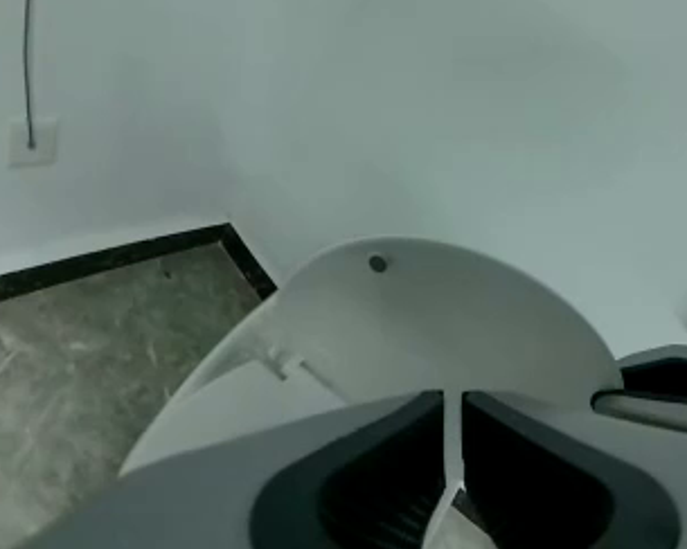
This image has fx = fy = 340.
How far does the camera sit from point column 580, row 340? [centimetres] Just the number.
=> 19.7
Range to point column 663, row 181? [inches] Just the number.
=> 17.7
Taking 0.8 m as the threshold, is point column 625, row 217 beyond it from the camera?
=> No.
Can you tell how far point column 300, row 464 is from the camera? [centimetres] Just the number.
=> 7.4
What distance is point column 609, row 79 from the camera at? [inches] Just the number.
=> 17.9
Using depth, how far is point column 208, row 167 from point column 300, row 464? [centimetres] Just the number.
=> 99.5
